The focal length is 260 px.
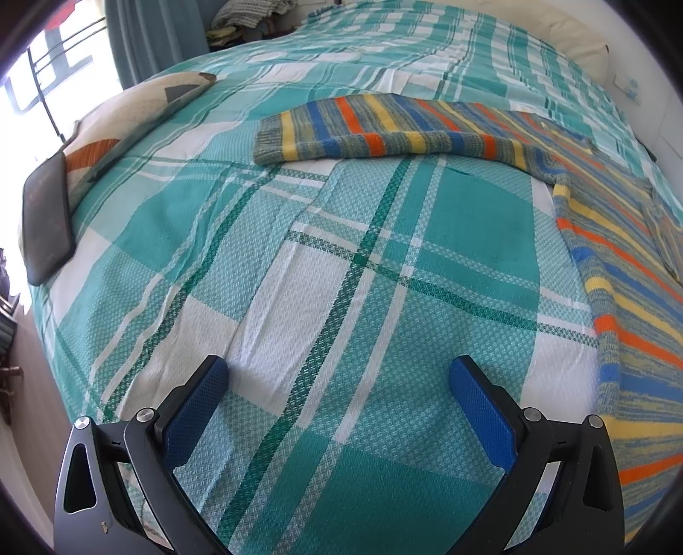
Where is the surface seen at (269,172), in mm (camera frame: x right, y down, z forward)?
(-43, -70, 153)

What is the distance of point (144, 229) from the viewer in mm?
138

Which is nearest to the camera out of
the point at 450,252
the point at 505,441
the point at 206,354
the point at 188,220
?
the point at 505,441

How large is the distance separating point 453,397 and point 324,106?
0.229 meters

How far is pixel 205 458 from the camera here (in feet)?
0.241

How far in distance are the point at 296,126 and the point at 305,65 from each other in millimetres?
207

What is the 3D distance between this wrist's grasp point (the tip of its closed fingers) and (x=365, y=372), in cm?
4.2

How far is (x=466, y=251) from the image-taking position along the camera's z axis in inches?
4.59

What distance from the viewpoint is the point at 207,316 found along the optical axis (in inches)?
4.11

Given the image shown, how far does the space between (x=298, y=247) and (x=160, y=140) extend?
0.853 ft

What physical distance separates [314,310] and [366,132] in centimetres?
13.3

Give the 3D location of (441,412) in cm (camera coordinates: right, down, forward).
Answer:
(3.8, 4.7, 8.1)

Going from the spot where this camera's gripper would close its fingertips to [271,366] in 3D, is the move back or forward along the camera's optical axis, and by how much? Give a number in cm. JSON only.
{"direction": "back", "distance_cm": 3.8}

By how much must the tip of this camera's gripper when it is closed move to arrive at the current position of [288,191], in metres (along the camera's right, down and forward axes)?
(-0.027, -0.087, 0.012)

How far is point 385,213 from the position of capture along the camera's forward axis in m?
0.130

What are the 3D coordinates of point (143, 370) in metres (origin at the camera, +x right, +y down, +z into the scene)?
(-0.088, 0.040, 0.091)

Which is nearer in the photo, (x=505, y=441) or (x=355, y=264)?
(x=505, y=441)

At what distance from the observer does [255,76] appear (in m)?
0.283

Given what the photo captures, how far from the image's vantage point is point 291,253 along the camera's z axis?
0.118 metres

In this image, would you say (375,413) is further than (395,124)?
No

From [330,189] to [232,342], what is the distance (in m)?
0.095

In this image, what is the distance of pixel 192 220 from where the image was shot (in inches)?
5.37

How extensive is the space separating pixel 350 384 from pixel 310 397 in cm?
1.5

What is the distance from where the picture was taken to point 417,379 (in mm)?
88

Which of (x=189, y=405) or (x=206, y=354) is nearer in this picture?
(x=189, y=405)

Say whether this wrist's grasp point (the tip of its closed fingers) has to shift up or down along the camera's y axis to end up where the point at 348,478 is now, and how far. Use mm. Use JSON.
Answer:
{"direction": "down", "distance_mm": 32}

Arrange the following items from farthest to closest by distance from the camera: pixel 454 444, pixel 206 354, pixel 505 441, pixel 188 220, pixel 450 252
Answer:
pixel 188 220 → pixel 450 252 → pixel 206 354 → pixel 454 444 → pixel 505 441
